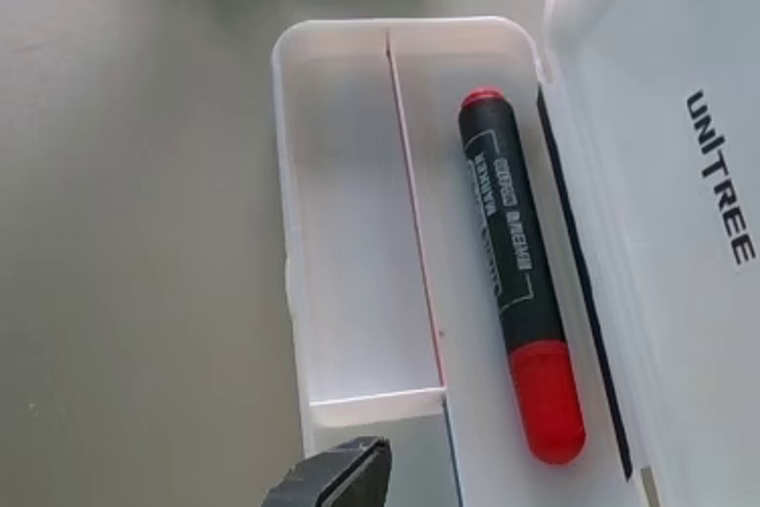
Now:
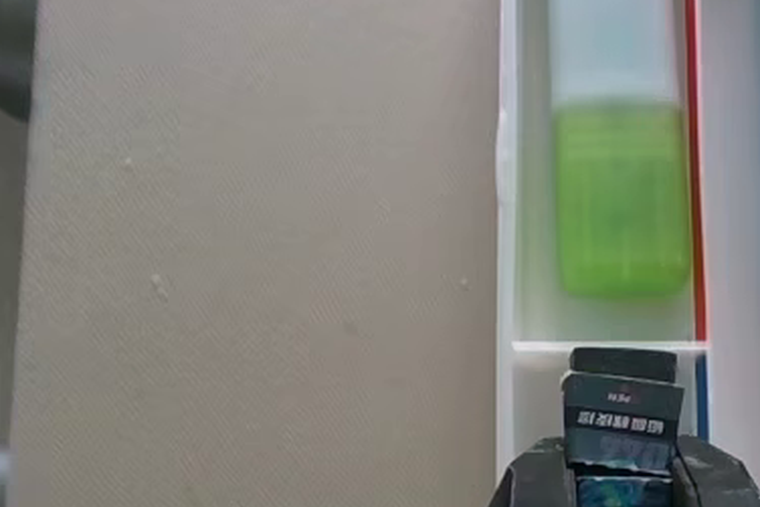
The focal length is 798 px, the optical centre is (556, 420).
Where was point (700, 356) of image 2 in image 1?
[442, 395]
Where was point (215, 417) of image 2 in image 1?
[81, 492]
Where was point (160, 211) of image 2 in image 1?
[26, 348]
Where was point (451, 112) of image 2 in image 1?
[252, 262]
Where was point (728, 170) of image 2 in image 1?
[451, 281]
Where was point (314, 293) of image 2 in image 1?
[157, 394]
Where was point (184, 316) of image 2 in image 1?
[51, 422]
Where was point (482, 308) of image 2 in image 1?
[287, 390]
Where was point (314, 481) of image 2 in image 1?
out of view
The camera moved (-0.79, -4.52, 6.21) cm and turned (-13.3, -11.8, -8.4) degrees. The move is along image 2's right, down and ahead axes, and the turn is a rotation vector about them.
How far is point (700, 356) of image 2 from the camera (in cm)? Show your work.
Same point in image 1: (442, 395)
Lens distortion: small
With the camera's turn undone = (442, 395) rotated by (13.3, 11.8, 8.4) degrees = (625, 201)
Parallax in y = 201 - 356 = -155 px
Pixels from centre = 201 - 420 = -219 px
Depth = (focal length * move down - pixels from centre * move ahead) / parallax = (798 * (-4.52) - (-219) * 6.21) / (-155) = (-3606.96 - (-1359.99)) / (-155) = -2246.97 / (-155) = 14.5 cm
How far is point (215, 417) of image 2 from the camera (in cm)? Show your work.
Same point in image 1: (81, 492)
Lens distortion: small
With the camera's turn undone = (81, 492) rotated by (13.3, 11.8, 8.4) degrees = (285, 254)
Parallax in y = 254 - 417 = -163 px
Pixels from centre = 254 - 420 = -166 px
Depth = (focal length * move down - pixels from centre * move ahead) / parallax = (798 * (-4.52) - (-166) * 6.21) / (-163) = (-3606.96 - (-1030.86)) / (-163) = -2576.1 / (-163) = 15.8 cm
